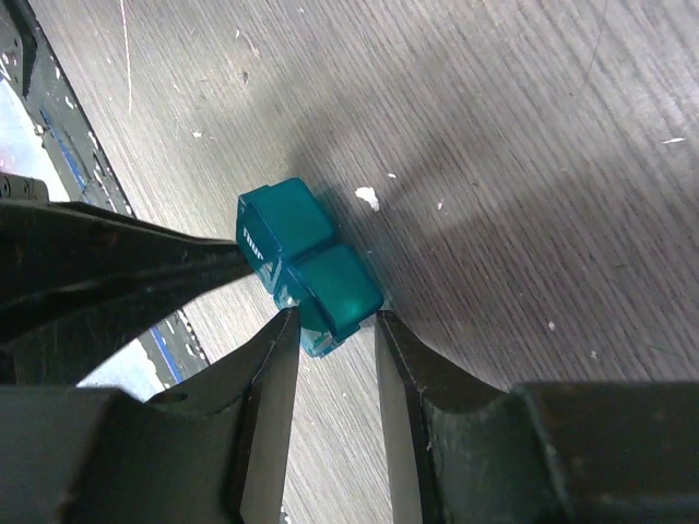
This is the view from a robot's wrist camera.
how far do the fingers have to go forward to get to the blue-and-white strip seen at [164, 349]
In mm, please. 81mm
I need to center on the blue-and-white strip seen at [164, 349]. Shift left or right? Left
